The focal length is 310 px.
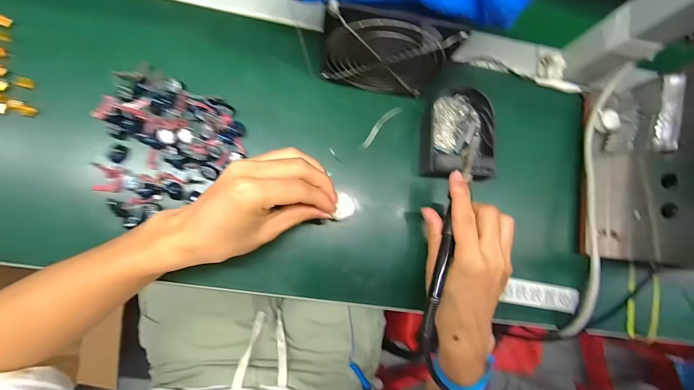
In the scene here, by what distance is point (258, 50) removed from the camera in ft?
1.141

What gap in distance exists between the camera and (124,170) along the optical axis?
313mm

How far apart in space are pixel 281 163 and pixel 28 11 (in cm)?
32.7

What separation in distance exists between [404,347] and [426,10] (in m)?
0.602

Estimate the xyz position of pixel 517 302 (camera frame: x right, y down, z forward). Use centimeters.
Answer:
(19.4, 12.2, 35.4)

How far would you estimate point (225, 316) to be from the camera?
1.726 feet

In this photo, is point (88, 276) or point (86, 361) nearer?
point (88, 276)

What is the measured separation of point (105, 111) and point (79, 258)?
14.5 cm

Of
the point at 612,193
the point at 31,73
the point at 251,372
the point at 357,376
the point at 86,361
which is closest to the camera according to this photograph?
the point at 31,73

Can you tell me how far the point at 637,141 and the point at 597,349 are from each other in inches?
39.24

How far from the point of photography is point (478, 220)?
294 millimetres

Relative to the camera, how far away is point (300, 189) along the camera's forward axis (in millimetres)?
246

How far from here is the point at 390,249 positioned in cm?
33.8

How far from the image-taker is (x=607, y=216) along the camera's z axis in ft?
1.184

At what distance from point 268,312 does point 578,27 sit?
1.978 feet

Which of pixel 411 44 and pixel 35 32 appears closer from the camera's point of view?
pixel 411 44

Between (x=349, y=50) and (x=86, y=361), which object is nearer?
(x=349, y=50)

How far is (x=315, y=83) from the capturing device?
343 millimetres

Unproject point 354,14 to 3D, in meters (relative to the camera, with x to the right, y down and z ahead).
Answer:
(0.006, -0.140, 0.241)

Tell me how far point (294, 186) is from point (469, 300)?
18.5 cm

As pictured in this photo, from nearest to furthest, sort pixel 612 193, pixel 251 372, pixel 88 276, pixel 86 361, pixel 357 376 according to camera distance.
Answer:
1. pixel 88 276
2. pixel 612 193
3. pixel 251 372
4. pixel 357 376
5. pixel 86 361

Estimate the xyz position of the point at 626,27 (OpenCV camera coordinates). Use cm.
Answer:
(27.8, -16.6, 31.0)

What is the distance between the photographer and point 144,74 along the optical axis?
0.322 meters
